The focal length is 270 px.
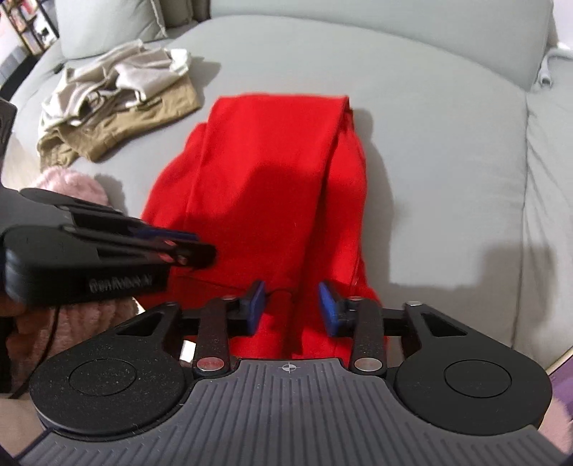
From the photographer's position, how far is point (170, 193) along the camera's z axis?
0.227m

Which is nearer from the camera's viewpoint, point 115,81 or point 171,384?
point 171,384

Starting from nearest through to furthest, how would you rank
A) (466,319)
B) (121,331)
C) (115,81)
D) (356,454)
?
(356,454)
(121,331)
(466,319)
(115,81)

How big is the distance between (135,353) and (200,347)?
1.9cm

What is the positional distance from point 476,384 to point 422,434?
0.021 metres

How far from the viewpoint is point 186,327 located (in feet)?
0.276

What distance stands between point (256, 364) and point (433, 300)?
0.682ft

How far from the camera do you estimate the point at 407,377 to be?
0.169ft

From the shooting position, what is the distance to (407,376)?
5.2 centimetres

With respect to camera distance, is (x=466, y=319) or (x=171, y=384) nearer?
(x=171, y=384)

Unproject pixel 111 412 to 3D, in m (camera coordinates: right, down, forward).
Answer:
(-0.038, 0.037, 0.036)

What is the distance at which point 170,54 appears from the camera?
34.3 cm

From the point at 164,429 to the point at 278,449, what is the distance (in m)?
0.022

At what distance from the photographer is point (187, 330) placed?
0.277ft

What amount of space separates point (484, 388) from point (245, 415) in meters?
0.055

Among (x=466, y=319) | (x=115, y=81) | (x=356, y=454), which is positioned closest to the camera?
(x=356, y=454)

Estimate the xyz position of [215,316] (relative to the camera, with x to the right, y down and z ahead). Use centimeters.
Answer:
(-2.5, 2.7, 8.3)

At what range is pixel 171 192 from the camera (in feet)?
0.743

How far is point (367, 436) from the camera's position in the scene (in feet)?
0.120

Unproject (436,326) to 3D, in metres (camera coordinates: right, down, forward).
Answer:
(0.049, 0.031, 0.075)

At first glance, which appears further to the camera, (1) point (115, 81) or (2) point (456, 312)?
(1) point (115, 81)

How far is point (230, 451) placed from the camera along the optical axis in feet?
0.111
